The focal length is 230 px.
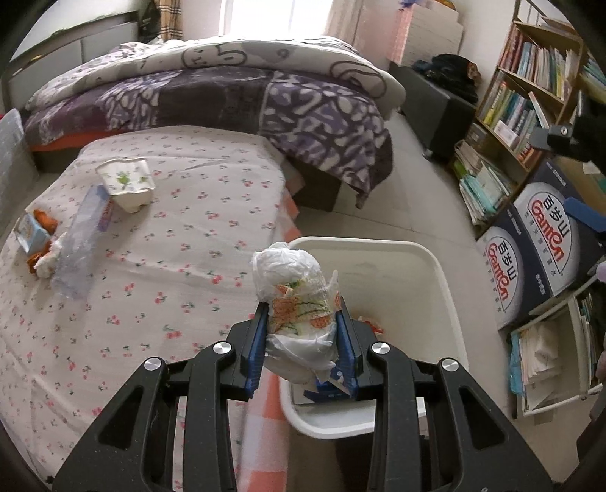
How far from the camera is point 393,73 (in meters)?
1.569

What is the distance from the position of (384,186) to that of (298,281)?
838 millimetres

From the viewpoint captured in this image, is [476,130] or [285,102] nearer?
[285,102]

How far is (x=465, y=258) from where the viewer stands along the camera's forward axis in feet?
2.247

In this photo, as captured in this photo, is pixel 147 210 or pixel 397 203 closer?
pixel 147 210

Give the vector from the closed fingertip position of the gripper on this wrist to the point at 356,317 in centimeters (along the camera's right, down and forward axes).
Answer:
(10.7, 10.6, 31.8)

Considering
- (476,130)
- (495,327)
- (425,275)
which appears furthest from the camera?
(476,130)

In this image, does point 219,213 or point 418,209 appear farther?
point 418,209

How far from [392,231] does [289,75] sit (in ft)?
1.764

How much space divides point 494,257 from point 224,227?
845 mm

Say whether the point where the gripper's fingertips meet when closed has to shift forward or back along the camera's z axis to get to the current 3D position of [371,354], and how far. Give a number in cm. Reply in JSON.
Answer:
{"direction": "back", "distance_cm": 5.6}

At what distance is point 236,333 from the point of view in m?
0.089

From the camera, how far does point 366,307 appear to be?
42.8 cm

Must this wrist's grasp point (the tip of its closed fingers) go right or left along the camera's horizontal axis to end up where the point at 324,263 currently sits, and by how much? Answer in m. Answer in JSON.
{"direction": "right", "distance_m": 0.028}

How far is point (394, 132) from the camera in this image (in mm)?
1209

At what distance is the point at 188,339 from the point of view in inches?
7.56

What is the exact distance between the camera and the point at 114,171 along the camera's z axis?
232mm

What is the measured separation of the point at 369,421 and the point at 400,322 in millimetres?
215

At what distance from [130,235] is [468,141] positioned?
1269 millimetres

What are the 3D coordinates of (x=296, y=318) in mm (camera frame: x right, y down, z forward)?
(-3, 32, 101)

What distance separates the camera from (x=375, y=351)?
0.074 meters

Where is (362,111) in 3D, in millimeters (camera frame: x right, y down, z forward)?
(125, -285, 421)

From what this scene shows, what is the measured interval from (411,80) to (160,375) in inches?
71.25

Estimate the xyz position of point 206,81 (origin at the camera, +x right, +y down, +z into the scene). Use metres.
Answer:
(-0.218, -0.377, 0.397)

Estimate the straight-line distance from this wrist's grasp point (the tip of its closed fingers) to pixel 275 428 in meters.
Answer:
0.134

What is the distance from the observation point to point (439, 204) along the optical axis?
2.755 feet

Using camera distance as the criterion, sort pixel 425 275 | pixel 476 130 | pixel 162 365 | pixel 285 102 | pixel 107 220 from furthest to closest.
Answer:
pixel 476 130, pixel 285 102, pixel 425 275, pixel 107 220, pixel 162 365
